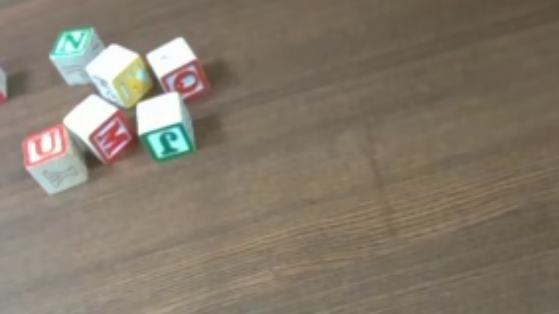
Is the teal-printed wooden letter cube at pixel (162, 117) small enough across to fit a 6 cm opening? Answer: yes
Give the depth of the teal-printed wooden letter cube at pixel (162, 117) relative to the camera. Answer: 42.5 cm
